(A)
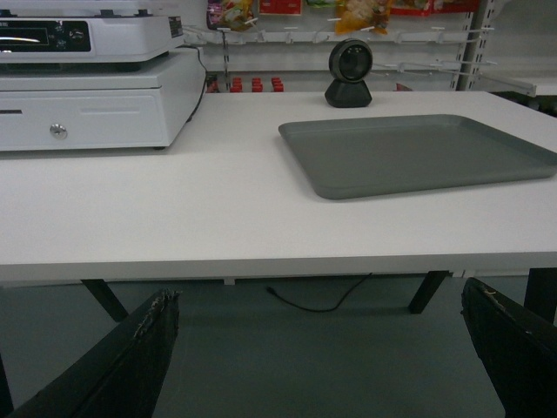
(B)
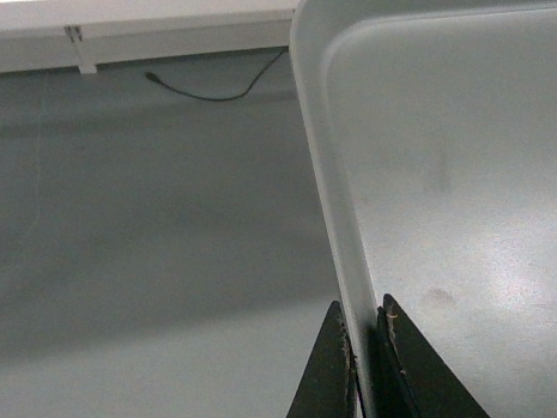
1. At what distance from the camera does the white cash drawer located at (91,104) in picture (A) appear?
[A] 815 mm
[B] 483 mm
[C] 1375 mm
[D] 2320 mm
B
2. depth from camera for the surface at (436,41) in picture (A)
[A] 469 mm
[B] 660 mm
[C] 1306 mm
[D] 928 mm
C
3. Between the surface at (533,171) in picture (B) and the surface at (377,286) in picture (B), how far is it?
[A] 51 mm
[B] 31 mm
A
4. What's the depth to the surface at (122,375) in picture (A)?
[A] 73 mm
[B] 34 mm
A
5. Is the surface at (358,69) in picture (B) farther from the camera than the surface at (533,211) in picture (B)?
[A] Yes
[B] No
A
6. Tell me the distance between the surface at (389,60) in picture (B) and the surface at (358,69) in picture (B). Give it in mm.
10 mm
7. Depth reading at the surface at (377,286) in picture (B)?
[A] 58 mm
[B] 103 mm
B
